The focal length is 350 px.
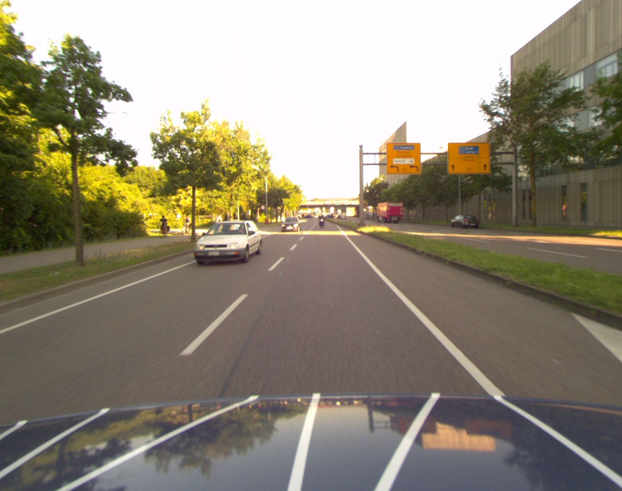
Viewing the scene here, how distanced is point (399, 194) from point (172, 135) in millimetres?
57383

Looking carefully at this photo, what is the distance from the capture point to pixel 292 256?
1416 cm

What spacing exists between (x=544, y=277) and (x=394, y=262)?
485 cm

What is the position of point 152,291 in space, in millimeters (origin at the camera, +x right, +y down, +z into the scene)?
(-3643, 1034, 8309)

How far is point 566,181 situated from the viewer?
1386 inches

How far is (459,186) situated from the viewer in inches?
1617

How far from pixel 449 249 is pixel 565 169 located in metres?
24.8

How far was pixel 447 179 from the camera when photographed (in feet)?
156

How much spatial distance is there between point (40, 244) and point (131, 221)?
21.3 ft

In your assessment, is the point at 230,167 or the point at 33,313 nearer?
the point at 33,313

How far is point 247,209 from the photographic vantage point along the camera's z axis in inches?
2825

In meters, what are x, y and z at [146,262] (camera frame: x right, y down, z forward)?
(-5.54, 0.56, 12.05)

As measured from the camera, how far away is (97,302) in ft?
24.4

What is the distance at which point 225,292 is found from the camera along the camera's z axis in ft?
26.0

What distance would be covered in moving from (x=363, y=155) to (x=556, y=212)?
22.2 meters

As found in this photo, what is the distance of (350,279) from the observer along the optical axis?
354 inches

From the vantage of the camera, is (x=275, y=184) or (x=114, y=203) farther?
(x=275, y=184)

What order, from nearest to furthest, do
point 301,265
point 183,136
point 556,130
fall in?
point 301,265, point 183,136, point 556,130

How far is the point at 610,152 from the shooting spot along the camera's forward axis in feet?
69.3

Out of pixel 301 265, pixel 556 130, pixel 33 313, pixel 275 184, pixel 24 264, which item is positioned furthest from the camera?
pixel 275 184

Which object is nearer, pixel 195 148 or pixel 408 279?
pixel 408 279

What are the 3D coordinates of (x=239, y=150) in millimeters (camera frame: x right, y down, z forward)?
(-5520, -7465, 27027)

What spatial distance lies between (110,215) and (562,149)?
33.4m
